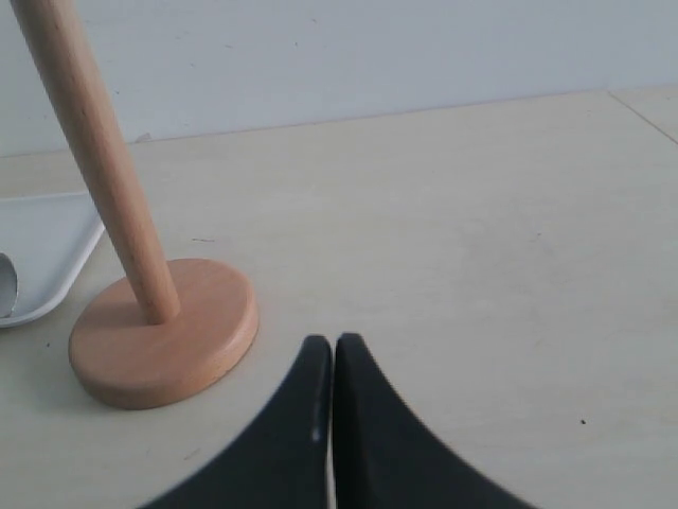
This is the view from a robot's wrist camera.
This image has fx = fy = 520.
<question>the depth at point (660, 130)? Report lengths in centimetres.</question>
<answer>56.3 centimetres</answer>
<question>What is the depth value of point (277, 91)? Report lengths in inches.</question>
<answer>25.4 inches</answer>
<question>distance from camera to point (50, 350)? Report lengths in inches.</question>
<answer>15.0 inches</answer>
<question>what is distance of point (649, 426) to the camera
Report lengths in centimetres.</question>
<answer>28.6 centimetres</answer>
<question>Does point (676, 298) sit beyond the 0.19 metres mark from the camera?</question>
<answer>yes</answer>
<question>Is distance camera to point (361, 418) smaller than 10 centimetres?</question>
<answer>yes</answer>
